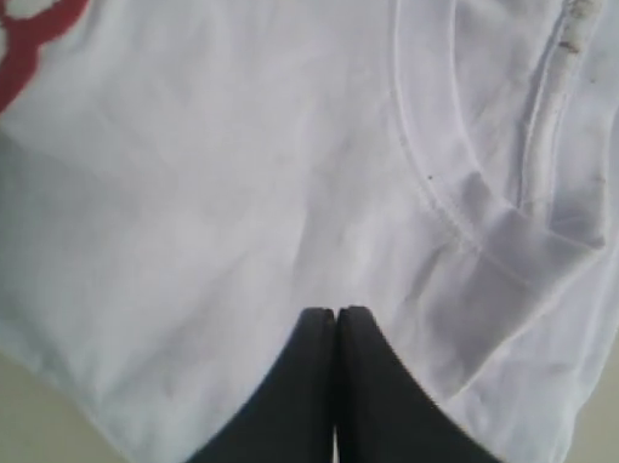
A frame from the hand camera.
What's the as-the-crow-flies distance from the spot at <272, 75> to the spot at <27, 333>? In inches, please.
5 in.
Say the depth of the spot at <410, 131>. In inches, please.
8 in.
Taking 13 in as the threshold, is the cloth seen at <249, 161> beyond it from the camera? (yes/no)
No.
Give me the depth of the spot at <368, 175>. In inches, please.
9 in.
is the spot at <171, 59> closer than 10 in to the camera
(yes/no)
Yes.
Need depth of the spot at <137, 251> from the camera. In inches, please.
9 in.
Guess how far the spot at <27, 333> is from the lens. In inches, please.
9 in.
